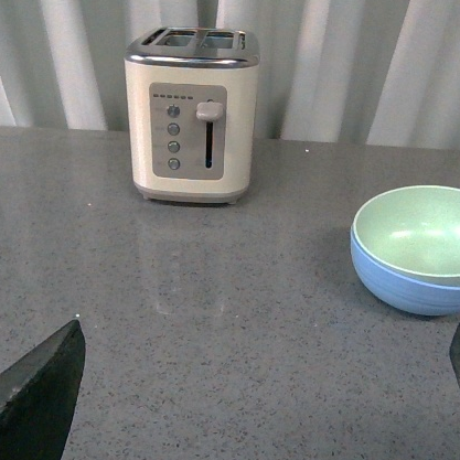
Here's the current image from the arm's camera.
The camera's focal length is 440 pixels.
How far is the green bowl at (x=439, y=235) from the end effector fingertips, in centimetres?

41.0 centimetres

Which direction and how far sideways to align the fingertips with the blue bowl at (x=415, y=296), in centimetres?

right 15.3 centimetres

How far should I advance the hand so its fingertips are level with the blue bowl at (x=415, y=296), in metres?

0.218 metres

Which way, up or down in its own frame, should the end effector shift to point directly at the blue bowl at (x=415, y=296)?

down

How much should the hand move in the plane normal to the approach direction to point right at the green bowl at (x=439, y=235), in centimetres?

right 21.5 centimetres; down 14.7 centimetres

